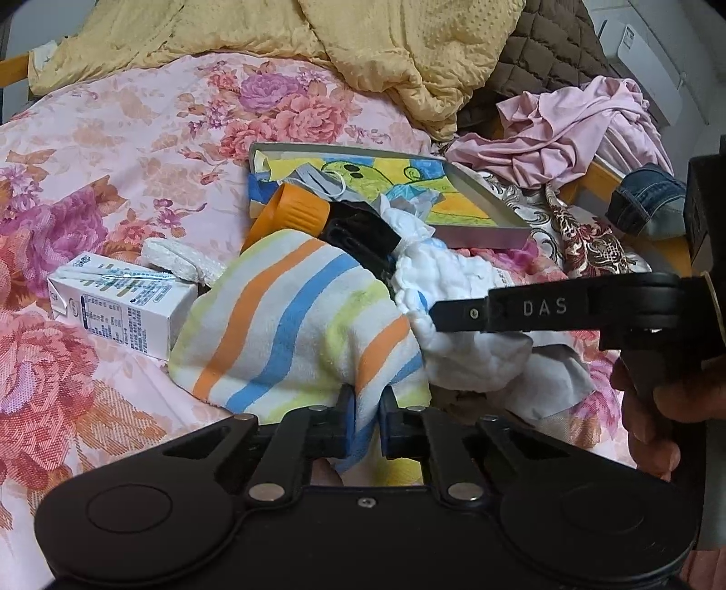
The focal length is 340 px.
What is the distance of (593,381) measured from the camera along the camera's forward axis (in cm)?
26.1

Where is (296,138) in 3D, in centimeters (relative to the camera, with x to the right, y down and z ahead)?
(-12.6, -30.8, 53.6)

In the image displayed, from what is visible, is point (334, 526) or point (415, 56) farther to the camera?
point (415, 56)

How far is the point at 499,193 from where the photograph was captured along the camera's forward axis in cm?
55.6

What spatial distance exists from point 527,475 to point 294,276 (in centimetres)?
13.6

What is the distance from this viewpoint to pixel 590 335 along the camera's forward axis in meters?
0.298

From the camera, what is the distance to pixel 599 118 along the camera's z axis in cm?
46.9

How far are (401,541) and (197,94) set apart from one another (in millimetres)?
664

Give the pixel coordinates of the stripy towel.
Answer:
(291, 327)

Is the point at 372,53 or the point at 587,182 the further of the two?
the point at 372,53

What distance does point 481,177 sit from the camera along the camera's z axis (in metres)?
0.529

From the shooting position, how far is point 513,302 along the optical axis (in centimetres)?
12.5

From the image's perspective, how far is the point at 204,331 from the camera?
0.163m

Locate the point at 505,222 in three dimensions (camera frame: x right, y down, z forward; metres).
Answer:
(0.206, -0.135, 0.466)

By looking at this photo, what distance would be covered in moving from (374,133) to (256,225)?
481mm

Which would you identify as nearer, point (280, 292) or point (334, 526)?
point (334, 526)

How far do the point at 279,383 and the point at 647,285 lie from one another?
0.159m

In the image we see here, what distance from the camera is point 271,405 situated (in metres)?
0.157
